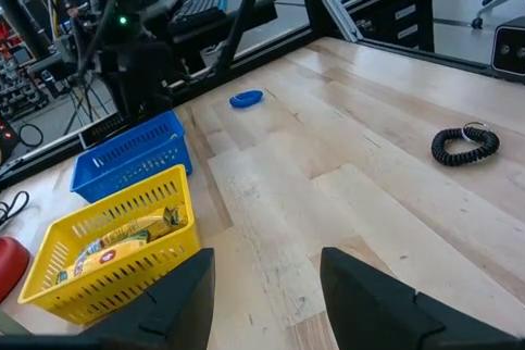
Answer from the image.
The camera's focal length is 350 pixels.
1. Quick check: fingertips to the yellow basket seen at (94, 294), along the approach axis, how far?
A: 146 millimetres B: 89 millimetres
A
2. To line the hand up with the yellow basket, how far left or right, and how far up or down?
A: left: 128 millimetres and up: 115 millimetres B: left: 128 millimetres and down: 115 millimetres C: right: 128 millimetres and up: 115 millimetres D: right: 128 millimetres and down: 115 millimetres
B
